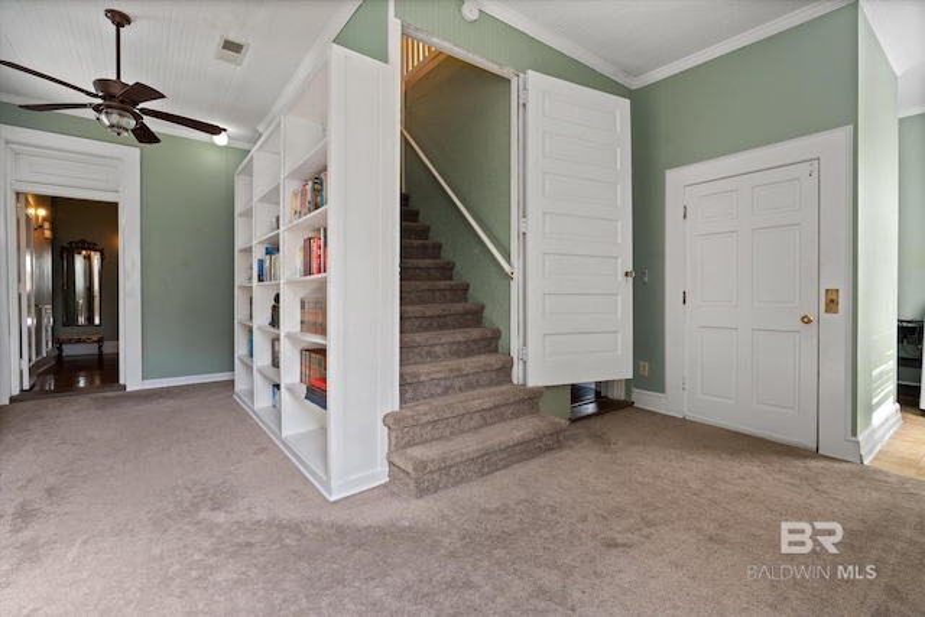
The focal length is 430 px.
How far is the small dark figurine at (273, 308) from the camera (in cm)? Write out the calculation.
Edges: (277, 292), (273, 328)
Actual span: about 27.7 cm
Apparent span = sqrt((277 - 273)^2 + (328 - 292)^2) = 36 px
Distance = focal length * actual span / apparent span = 430 * 27.7 / 36 = 330.9 cm
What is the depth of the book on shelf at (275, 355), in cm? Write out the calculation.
Edges: (275, 338), (275, 368)
Actual span: about 24.5 cm
Apparent span = 368 - 338 = 30 px
Distance = focal length * actual span / apparent span = 430 * 24.5 / 30 = 351.2 cm
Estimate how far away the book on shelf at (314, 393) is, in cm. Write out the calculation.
Edges: (323, 377), (323, 409)
Actual span: about 18.3 cm
Apparent span = 409 - 377 = 32 px
Distance = focal length * actual span / apparent span = 430 * 18.3 / 32 = 245.9 cm
